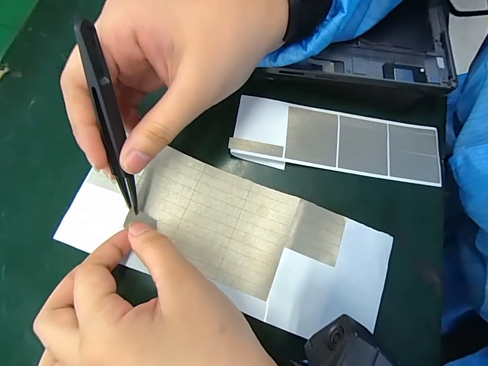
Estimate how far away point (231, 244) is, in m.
0.20
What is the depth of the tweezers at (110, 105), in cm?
14.8
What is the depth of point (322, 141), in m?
0.24
